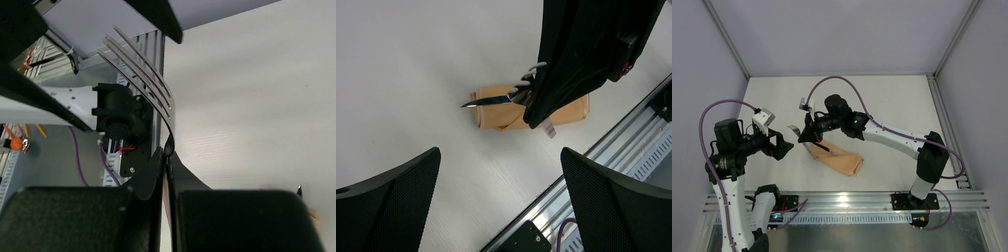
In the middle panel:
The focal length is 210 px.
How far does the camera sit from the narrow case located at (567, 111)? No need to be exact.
45 cm
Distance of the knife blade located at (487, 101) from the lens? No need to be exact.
44 cm
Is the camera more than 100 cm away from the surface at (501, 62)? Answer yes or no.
No
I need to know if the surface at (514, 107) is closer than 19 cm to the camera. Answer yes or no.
No
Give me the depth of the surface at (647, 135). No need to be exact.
49 cm
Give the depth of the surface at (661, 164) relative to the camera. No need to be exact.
48 cm
